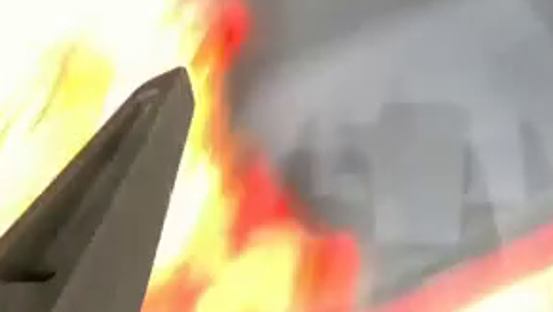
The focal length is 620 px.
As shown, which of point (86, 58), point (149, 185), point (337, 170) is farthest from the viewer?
point (337, 170)

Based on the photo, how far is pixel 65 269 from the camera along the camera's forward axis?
3.34 inches

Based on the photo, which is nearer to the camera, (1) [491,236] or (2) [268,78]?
(1) [491,236]

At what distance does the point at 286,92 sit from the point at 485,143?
110 millimetres

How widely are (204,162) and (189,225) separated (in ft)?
0.085

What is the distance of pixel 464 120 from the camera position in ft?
1.031

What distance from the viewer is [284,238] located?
28.3 centimetres

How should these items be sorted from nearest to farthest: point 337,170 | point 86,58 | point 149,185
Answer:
point 149,185, point 86,58, point 337,170

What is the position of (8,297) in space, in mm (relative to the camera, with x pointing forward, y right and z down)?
(82, -31, 16)

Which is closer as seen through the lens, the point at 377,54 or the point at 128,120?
the point at 128,120

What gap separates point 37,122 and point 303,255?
0.125 meters

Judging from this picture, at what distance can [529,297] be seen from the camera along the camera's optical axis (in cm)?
28.4

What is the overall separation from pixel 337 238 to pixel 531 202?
95mm

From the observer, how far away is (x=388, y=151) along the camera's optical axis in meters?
0.319

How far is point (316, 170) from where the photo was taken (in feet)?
1.065

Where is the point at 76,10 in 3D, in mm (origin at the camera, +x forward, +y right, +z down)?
(265, -77, -58)

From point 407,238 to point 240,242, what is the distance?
80 mm

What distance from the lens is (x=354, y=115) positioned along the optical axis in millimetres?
331

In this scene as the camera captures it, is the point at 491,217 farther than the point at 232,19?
No

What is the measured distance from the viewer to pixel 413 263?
295 millimetres

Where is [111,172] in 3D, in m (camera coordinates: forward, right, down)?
(0.101, -0.024, 0.002)

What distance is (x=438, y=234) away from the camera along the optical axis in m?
0.297
